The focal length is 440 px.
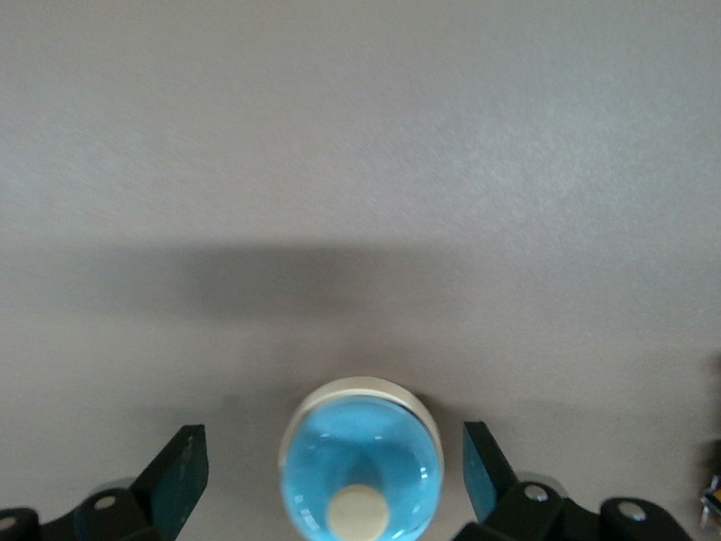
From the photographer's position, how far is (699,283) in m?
0.159

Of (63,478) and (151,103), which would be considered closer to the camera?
(151,103)

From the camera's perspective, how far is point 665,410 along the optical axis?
165mm

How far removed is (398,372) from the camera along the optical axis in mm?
173

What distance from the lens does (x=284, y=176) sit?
0.553ft

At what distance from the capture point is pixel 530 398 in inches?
6.65

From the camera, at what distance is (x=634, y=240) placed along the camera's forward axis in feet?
0.523

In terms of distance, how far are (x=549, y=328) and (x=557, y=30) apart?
4.26 inches

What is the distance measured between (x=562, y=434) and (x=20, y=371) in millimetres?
228

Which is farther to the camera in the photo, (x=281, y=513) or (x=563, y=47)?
(x=281, y=513)

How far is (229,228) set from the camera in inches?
6.80

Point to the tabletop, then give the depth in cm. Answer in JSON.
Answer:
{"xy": [361, 147], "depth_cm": 16.5}

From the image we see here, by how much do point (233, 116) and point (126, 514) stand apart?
135mm

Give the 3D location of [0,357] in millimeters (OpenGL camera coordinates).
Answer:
(-157, -37, -188)

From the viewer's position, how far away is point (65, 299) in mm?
182

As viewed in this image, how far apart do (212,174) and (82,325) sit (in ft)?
0.281

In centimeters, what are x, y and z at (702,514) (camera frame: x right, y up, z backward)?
(13.1, -9.3, -16.7)
